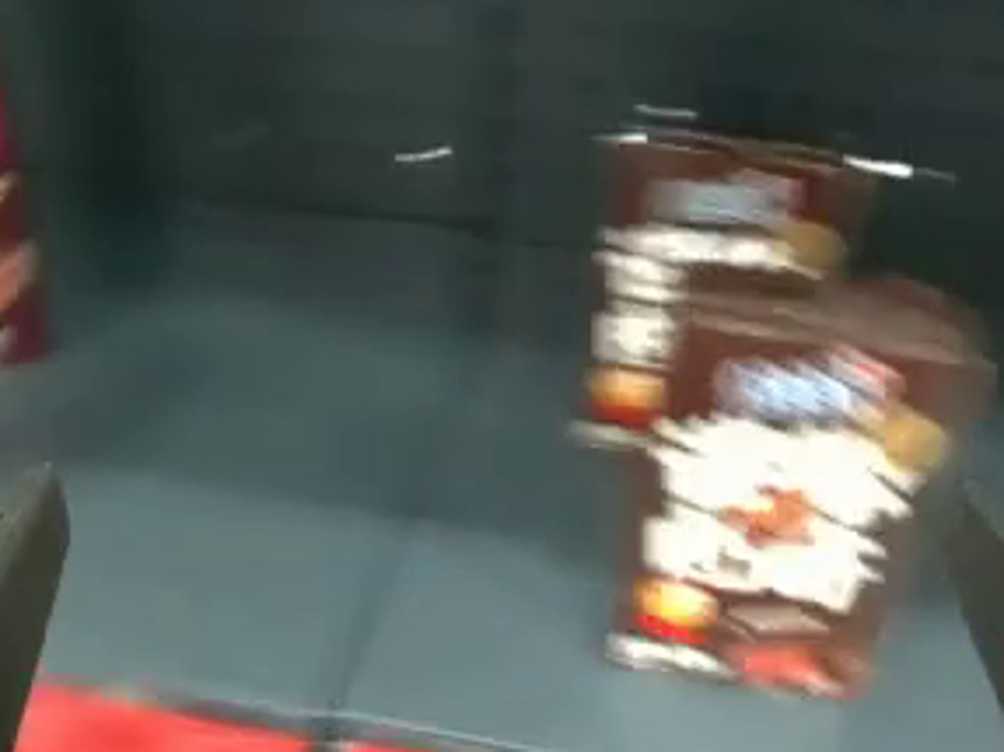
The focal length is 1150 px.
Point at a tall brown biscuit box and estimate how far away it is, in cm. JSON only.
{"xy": [830, 386], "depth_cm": 33.7}
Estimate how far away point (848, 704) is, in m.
0.42
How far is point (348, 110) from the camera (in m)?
0.56
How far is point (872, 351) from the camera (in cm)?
32.9
